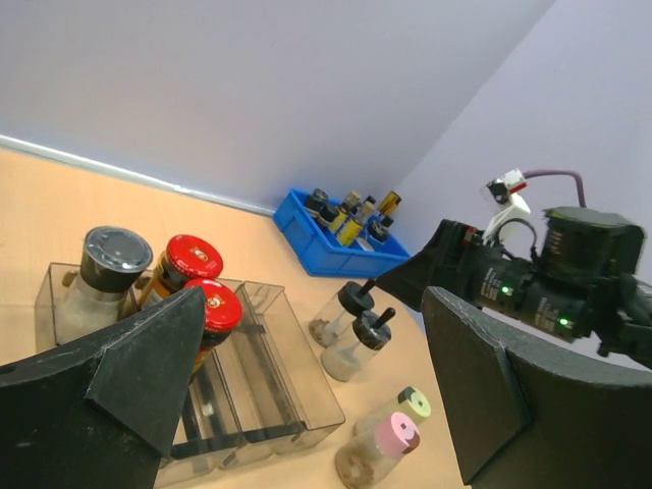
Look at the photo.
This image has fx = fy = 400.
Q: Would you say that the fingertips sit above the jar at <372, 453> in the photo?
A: yes
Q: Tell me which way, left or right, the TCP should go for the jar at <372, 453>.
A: right
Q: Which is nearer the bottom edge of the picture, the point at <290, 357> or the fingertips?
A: the point at <290, 357>
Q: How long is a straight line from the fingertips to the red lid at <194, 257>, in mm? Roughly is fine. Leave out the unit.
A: 314
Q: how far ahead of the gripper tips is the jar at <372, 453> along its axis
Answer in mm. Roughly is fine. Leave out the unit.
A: 31
